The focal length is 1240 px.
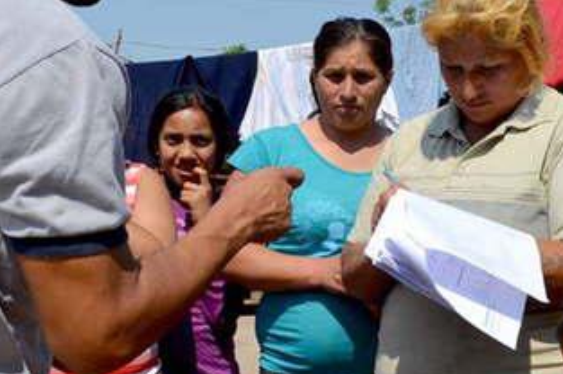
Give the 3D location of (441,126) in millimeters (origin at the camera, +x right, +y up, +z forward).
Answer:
(368, 138, 2845)

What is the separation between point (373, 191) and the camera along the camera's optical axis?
113 inches

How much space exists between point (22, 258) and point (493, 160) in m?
1.44

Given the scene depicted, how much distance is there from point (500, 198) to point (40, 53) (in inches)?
55.9

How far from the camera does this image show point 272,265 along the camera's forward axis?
3.21 metres

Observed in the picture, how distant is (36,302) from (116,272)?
0.32 feet

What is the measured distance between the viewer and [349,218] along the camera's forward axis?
329 cm

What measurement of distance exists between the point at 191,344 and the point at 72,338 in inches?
74.6

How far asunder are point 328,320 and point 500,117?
0.76 meters

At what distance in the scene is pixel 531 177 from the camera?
2609 millimetres

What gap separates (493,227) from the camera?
2464mm

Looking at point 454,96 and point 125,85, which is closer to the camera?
point 125,85

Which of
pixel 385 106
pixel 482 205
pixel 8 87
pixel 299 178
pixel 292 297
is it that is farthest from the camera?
pixel 385 106

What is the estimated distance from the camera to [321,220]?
3.27 m

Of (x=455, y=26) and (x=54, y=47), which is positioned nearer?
(x=54, y=47)

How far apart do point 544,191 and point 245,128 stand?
26.4 ft

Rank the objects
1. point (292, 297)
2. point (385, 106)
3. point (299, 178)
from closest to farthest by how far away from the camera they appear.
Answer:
point (299, 178), point (292, 297), point (385, 106)

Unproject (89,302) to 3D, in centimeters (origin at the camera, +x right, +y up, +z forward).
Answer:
(-23, -14, 148)

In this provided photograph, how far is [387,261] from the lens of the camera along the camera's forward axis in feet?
8.25

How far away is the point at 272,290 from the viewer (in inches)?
128

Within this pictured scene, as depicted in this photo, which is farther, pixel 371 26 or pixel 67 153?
pixel 371 26

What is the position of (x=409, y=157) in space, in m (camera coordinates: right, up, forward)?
(0.30, 0.07, 2.88)

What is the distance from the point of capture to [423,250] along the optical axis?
243 cm
